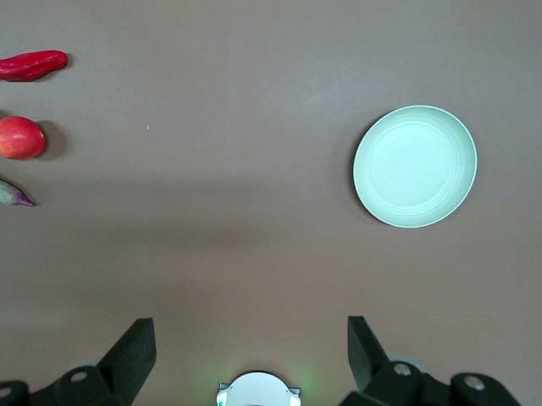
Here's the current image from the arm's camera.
The distance from the camera to the surface at x=404, y=74 comes out to twenty-three inches.
Measured in 3D, the distance from the surface at x=363, y=154 to the surface at x=57, y=249 is twenty-five inches.
Of the surface at x=290, y=375 and the surface at x=349, y=153, the one in front from the camera's view is the surface at x=349, y=153.
The distance from the camera to the surface at x=123, y=217 is twenty-six inches.
Measured in 3D, the distance from the surface at x=349, y=153 to the surface at x=123, y=217 is eighteen inches.
The surface at x=363, y=154 has a depth from the camera of twenty-four inches.
As the crow flies, the surface at x=404, y=74 to the surface at x=146, y=163 is twenty inches.
